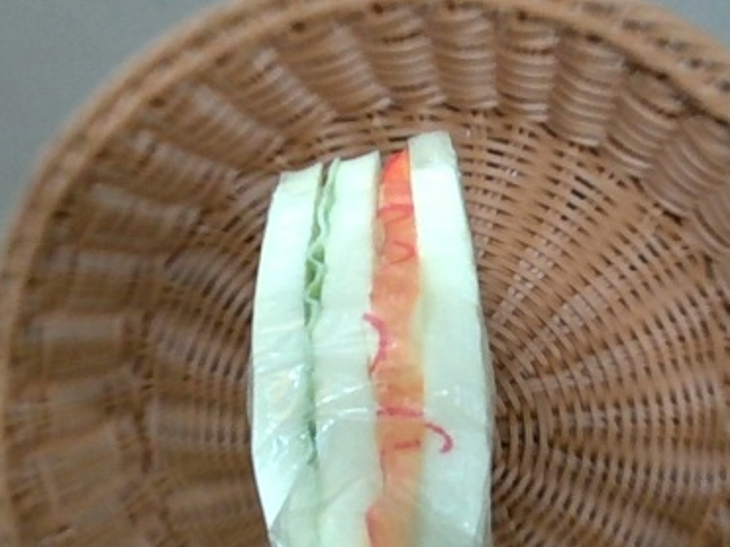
Operator: depth from camera for the point at (201, 463)
Robot: ~28.2 cm
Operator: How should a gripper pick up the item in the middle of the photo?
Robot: Grip it gently by its two outer sides so that its soft layers aren't crushed.
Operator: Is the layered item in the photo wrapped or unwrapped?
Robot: Wrapped in clear plastic
Operator: Looking at this photo, what's the depth of the basket at (703, 336)?
Robot: ~25.0 cm
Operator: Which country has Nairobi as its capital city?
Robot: Kenya
Operator: Compared to the sandwich at (371, 497), how much farther from the lens is the point at (560, 130)?
Robot: ~11.9 cm
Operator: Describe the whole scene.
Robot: A layered item that looks like a sandwich in clear plastic wrap sits in a round, brown woven basket. It has pale outer layers with green and orange-red fillings between them. A plain grey surface shows beyond the rim.
